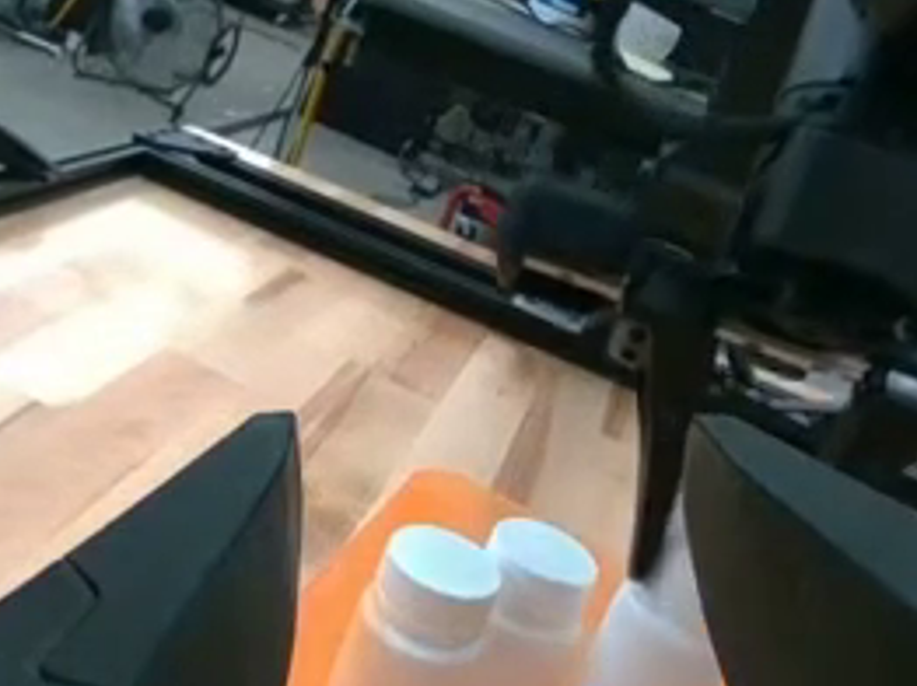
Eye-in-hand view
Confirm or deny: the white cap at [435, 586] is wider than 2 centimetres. Yes
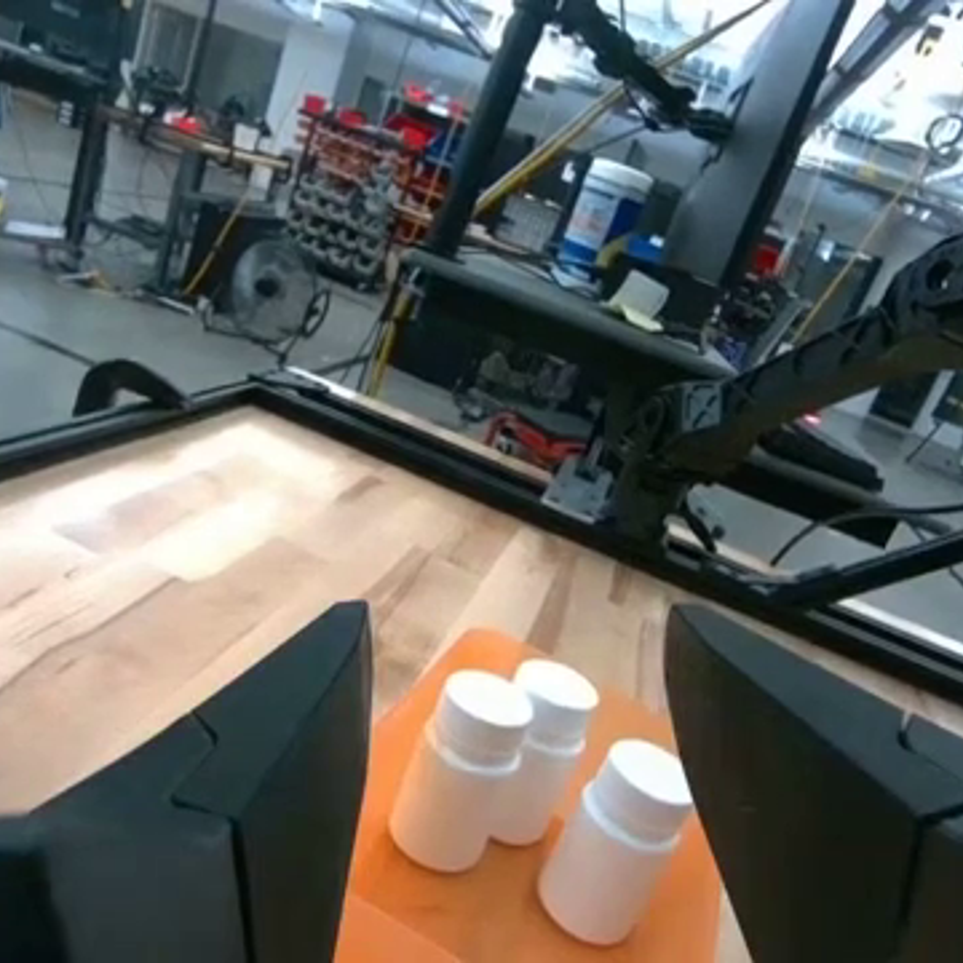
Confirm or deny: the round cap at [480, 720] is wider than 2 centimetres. Yes
